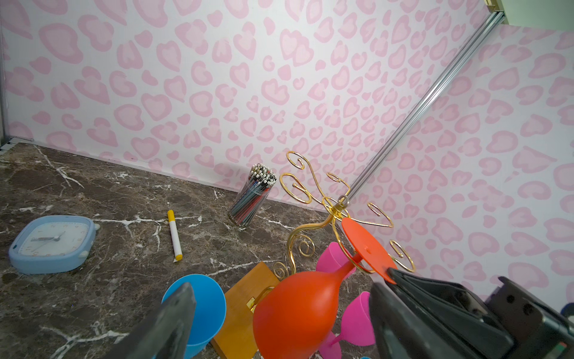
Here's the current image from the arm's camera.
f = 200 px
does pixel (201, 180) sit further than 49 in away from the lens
nope
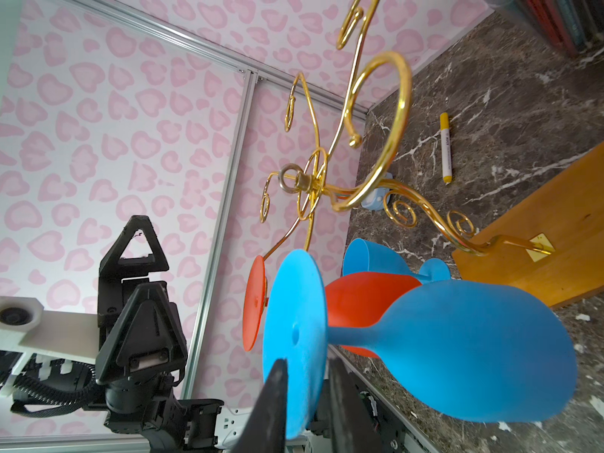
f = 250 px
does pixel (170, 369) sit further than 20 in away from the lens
nope
